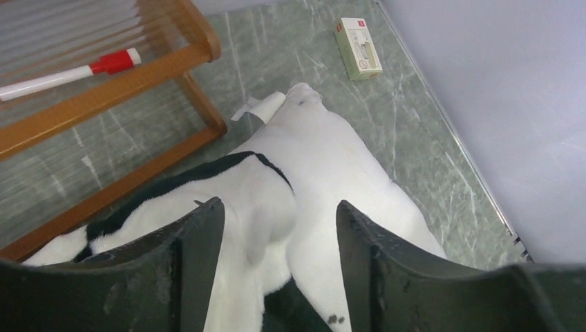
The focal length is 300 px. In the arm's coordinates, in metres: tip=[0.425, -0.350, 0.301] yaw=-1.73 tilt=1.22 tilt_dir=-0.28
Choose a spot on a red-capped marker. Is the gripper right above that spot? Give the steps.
Red-capped marker: pixel (115, 62)
Going straight down, the gripper lands at: (254, 218)
Offset right in the image ≈ -0.120 m
Offset up in the image ≈ 0.137 m
Image right, in the arm's axes = (cos(yaw), sin(yaw)) = (cos(-1.73), sin(-1.73)) = (-0.159, -0.987)
Image up, in the arm's axes = (-sin(yaw), cos(yaw)) = (0.987, -0.159)
Move = offset right × image right + offset up × image up = -0.120 × (-0.159, -0.987) + 0.137 × (0.987, -0.159) = (0.154, 0.097) m
New position = tip + move = (0.425, -0.350) + (0.154, 0.097) = (0.579, -0.253) m
Length of the move = √(0.154² + 0.097²) = 0.182 m
Lined up (within 0.02 m)? 0.182 ≥ 0.02, so no
